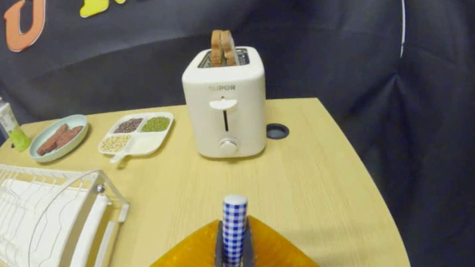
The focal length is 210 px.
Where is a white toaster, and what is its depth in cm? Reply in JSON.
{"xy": [223, 88], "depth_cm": 27.0}
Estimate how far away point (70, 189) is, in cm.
30.4
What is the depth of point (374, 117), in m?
0.647
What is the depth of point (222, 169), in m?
0.343
